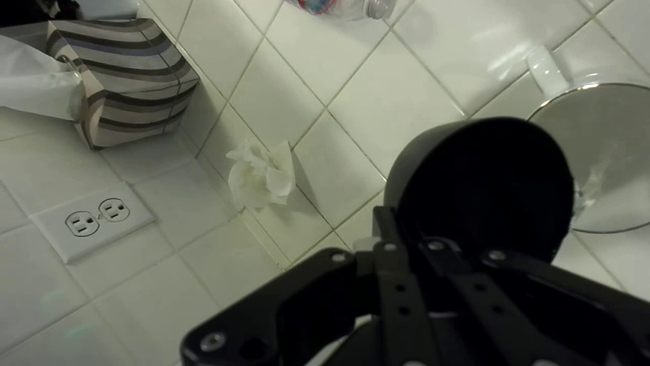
Prompt: Looking at the picture, what's the actual width of the crumpled tissue at (262, 175)?
Response: 3.3 in

Prompt: Please determine how far apart the striped tissue box at (137, 84) and the black cup at (480, 193) are.
Response: 16.2 in

Prompt: How far is the striped tissue box at (137, 84) from where the picture was taken?
Response: 17.5 in

Prompt: Between the crumpled tissue at (262, 175) and the tabletop at (401, 112), which is at greater depth?
Response: the crumpled tissue

Prompt: Can you measure the crumpled tissue at (262, 175) to the white mug at (617, 148)?
Response: 14.7 in

